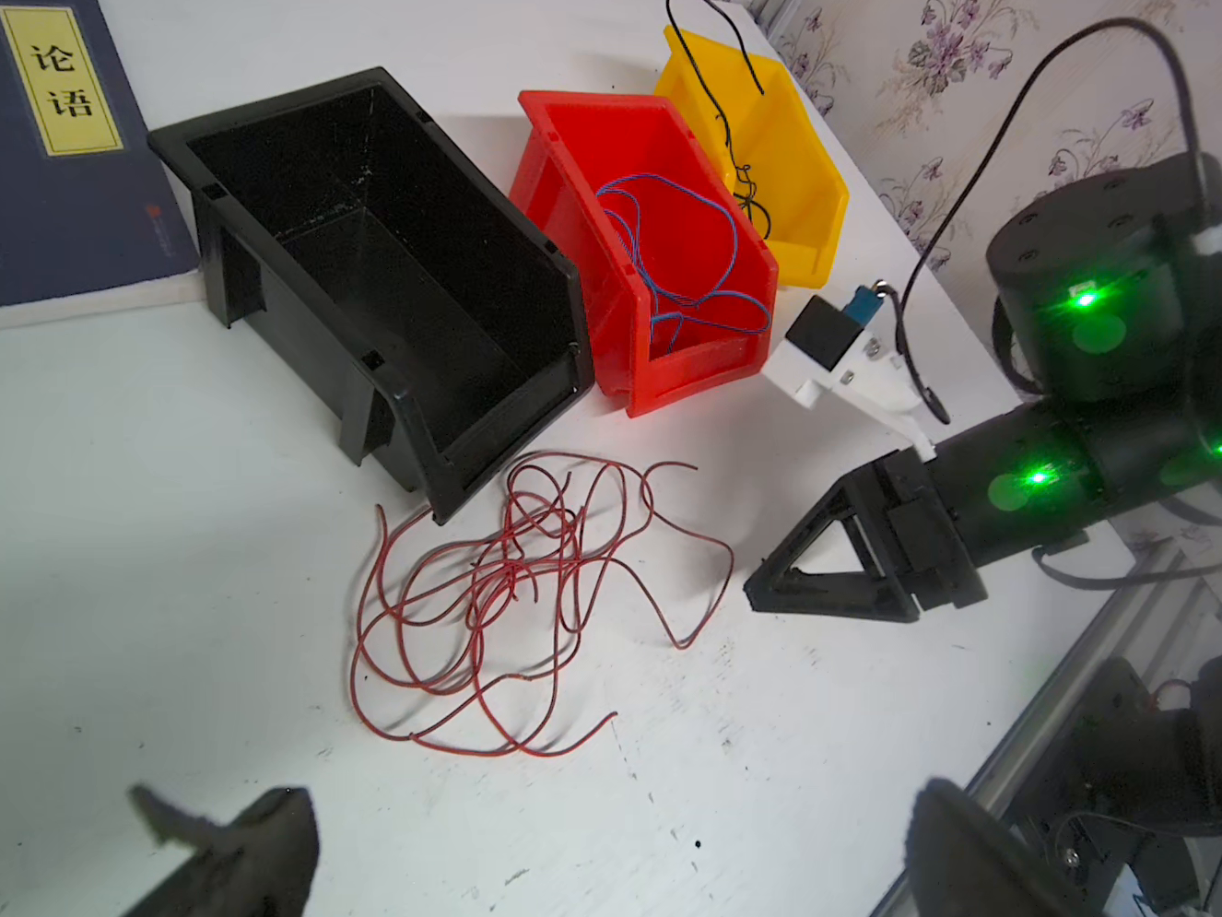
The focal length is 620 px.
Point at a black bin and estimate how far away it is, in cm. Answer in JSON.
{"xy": [376, 258], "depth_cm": 35.5}
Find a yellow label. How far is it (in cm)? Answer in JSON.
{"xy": [63, 86], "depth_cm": 31.0}
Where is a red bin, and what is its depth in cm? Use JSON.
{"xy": [597, 139], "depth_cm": 40.4}
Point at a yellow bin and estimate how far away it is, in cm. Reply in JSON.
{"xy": [800, 182], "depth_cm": 50.3}
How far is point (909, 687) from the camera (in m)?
0.397
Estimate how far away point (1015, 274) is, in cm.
22.7
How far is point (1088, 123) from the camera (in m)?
0.607
